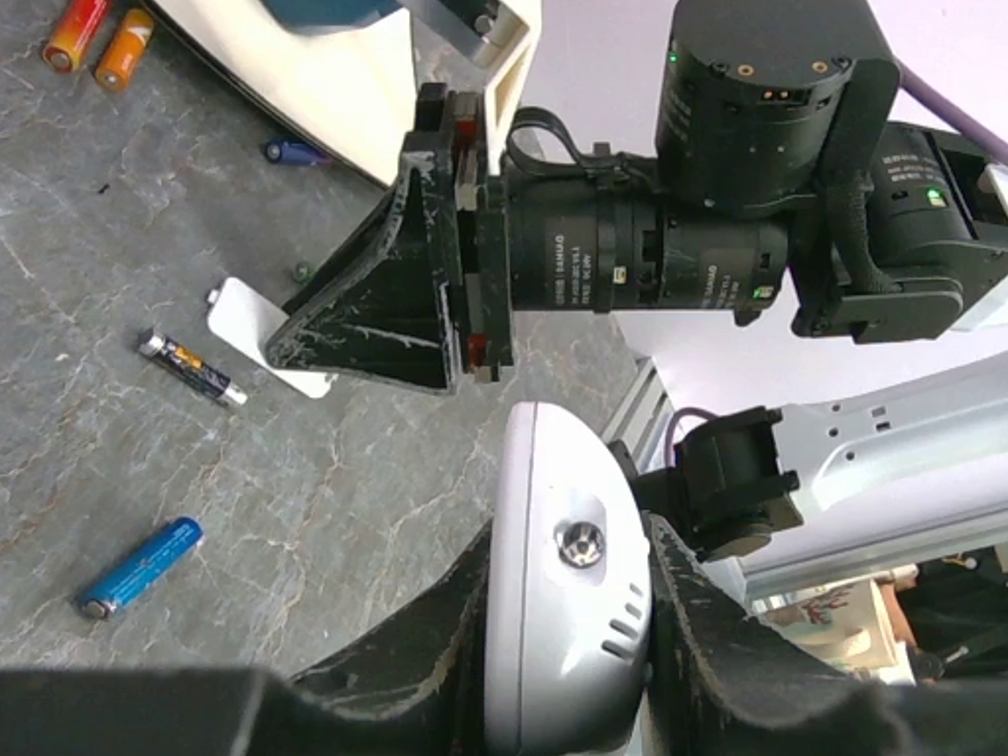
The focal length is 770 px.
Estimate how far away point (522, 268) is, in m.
0.284
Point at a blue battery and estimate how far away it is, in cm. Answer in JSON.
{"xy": [176, 538], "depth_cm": 25.1}
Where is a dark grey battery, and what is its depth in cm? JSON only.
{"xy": [158, 349], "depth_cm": 26.9}
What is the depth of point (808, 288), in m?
0.302
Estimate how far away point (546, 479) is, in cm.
9.4
